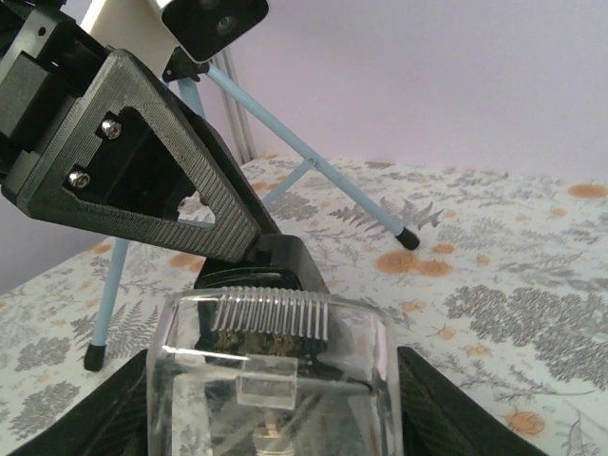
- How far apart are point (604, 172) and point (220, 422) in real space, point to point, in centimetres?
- 61.8 centimetres
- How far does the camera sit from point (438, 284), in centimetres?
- 42.2 centimetres
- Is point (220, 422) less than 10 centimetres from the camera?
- yes
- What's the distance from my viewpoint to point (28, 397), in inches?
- 14.9 inches
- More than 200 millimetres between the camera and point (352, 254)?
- yes
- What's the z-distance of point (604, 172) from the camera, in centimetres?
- 53.8 centimetres
